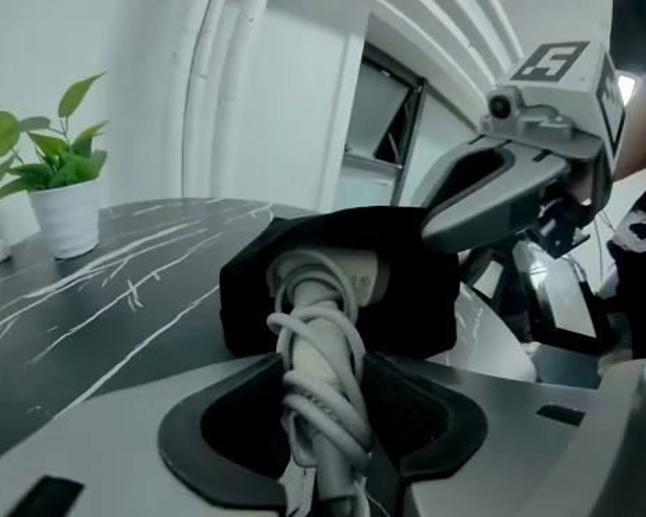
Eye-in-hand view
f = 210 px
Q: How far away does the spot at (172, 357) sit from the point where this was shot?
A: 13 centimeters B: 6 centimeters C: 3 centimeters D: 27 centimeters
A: A
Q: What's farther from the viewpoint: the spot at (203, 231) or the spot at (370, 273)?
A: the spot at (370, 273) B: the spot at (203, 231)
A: B
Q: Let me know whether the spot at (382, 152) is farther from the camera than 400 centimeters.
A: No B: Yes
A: A
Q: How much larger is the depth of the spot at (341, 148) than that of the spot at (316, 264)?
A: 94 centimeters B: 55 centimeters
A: A
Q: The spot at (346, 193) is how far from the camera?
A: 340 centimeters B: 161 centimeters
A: B
